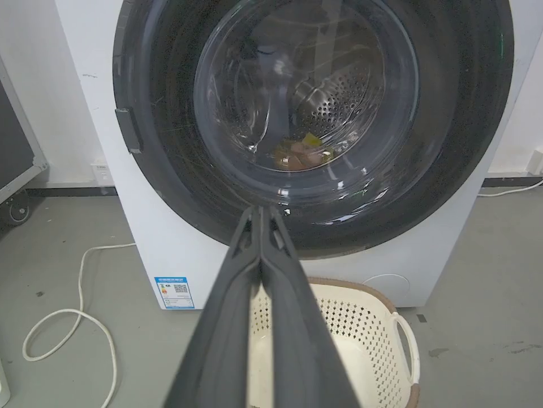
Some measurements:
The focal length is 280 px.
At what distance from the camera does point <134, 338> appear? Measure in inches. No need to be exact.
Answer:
24 in.
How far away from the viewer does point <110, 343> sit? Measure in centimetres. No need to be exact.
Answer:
60 cm.
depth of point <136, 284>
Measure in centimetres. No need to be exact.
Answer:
74 cm.
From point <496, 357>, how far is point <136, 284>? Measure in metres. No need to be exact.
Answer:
0.85 m.
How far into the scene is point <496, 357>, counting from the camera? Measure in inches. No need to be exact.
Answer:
22 in.
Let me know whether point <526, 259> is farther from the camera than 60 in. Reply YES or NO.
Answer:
NO.
